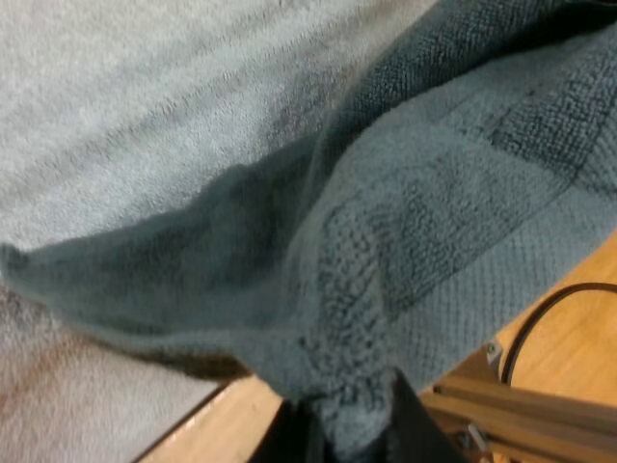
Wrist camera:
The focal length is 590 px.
(1) The point at (9,392) vs the point at (228,164), which is nearer the lens?
Solution: point at (9,392)
(2) How far is the point at (25,100) from where the picture was taken? Answer in centimeters. Round it. Just the number.
Solution: 31
(3) Which sits in front relative to the camera, the point at (42,95) or the point at (262,125)?
Solution: point at (42,95)
(4) State how much farther from the camera the point at (569,360) is than the point at (5,425). Answer in centimeters. Round it. Just the number.
Solution: 20
(5) Estimate the real-world distance between the point at (262,125) and the point at (9,392). Answer in centimeters. Round it. Just the number.
Solution: 20
(6) How far apart are the point at (569,360) and the point at (25,100) in real space, point to point? Answer in centimeters. Round it. Just the number.
Solution: 44
(7) I need the actual distance from the point at (42,95) to the point at (228,164), not the on-screen one. Answer in centimeters. Round it. Just the number.
Solution: 11
